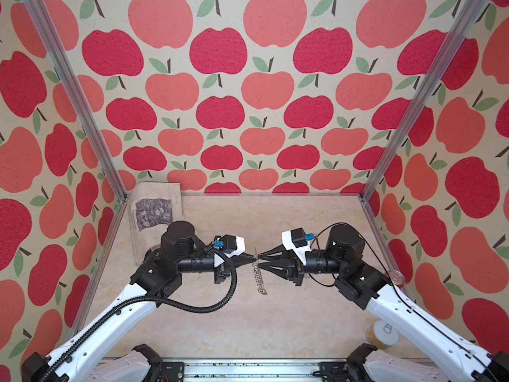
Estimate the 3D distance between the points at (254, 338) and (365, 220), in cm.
72.5
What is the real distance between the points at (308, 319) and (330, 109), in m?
0.772
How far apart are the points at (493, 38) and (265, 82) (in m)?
0.616
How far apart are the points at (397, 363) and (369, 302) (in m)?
0.197
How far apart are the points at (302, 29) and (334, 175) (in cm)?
62.2
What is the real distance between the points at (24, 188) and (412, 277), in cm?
129.1
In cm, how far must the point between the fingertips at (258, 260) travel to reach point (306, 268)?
11.4
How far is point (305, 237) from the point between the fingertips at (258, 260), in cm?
14.2
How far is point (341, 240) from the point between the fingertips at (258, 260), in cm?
19.7
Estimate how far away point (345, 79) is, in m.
0.892
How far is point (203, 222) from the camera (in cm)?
114.1
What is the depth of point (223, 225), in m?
1.129
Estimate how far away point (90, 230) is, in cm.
102.6
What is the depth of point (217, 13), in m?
0.763
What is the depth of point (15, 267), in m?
0.654
